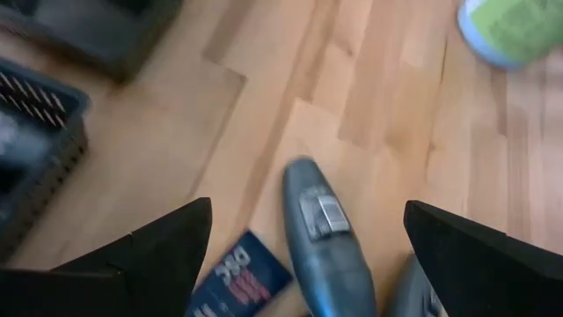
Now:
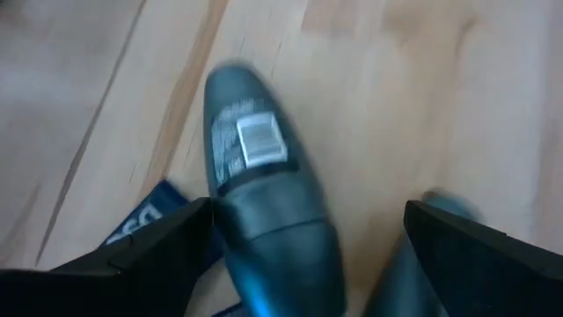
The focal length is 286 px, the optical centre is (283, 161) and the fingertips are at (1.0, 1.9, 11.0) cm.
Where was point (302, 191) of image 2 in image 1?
[356, 247]
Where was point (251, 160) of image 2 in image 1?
[333, 226]
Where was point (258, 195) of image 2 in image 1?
[335, 248]
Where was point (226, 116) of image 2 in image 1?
[310, 194]
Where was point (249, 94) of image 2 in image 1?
[319, 181]
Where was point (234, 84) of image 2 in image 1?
[310, 172]
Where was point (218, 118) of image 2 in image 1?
[304, 194]
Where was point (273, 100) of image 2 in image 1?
[328, 186]
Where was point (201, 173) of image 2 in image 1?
[273, 227]
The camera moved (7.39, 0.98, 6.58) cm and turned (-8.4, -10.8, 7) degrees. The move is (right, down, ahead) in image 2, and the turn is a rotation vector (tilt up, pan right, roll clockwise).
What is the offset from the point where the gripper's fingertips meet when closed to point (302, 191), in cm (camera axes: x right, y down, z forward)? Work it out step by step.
Match in image 1: (356, 247)
Lens distortion: small
Without the rotation = (356, 247) rotated by (8.4, 10.8, -7) degrees = (422, 194)
Disparity in x = 422 - 302 = 120 px
Pixels from centre = 422 - 283 = 139 px
Depth = (focal length * move right - pixels from centre * move ahead) / disparity = (286 * 7.39 - 139 * 6.58) / 120 = (2113.54 - 914.62) / 120 = 1198.92 / 120 = 10.0 cm
Right of the camera = (x - centre x) * depth / focal length = (302 - 283) * 10.0 / 286 = 0.7 cm
Down from the camera = (y - centre y) * depth / focal length = (191 - 161) * 10.0 / 286 = 1.0 cm
Offset = (right, down, depth) - fingertips = (0.7, 1.0, 10.0) - (1.0, 1.9, 11.0) = (-0.3, -0.9, -1.0) cm
Is that point where the fingertips would close? maybe
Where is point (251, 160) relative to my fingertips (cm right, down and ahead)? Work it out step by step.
Match in image 1: (333, 226)
Lens distortion: small
Without the rotation = (333, 226) rotated by (8.4, 10.8, -7) degrees = (395, 175)
Disparity in x = 395 - 251 = 144 px
Pixels from centre = 395 - 283 = 112 px
Depth = (focal length * move right - pixels from centre * move ahead) / disparity = (286 * 7.39 - 112 * 6.58) / 144 = (2113.54 - 736.96) / 144 = 1376.58 / 144 = 9.6 cm
Right of the camera = (x - centre x) * depth / focal length = (251 - 283) * 9.6 / 286 = -1.1 cm
Down from the camera = (y - centre y) * depth / focal length = (160 - 161) * 9.6 / 286 = 0.0 cm
Offset = (right, down, depth) - fingertips = (-1.1, 0.0, 9.6) - (1.0, 1.9, 11.0) = (-2.1, -1.9, -1.4) cm
Is that point where the fingertips would close? no
